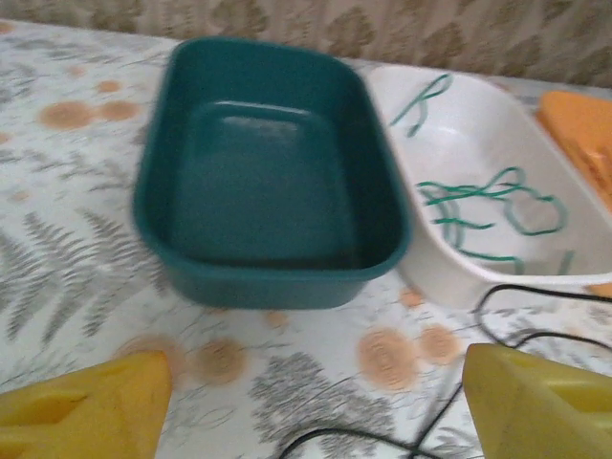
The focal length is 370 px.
Operator: Taking max over x of the image's centre point and the teal bin @ [163, 219], which would be picked, the centre or the object?
Robot: the centre
Operator: Which side should I shove the white bin @ [430, 264] from, right or left, so it slides out of the frame across the more distant side edge?
Robot: right
